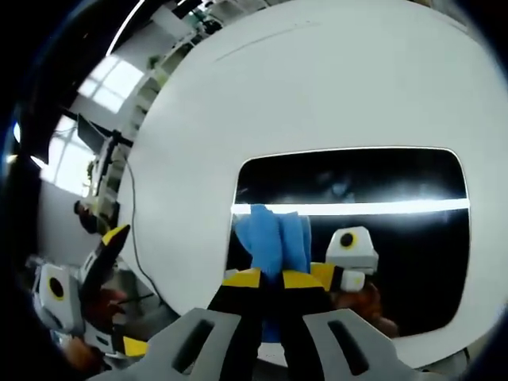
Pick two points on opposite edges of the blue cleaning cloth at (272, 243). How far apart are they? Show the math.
Actual span ≈ 5.1 cm
Edges: (241, 243), (309, 243)
Apparent span = 309 - 241 = 68 px
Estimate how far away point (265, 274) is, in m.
0.10
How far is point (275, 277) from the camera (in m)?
0.10
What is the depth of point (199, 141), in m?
0.25
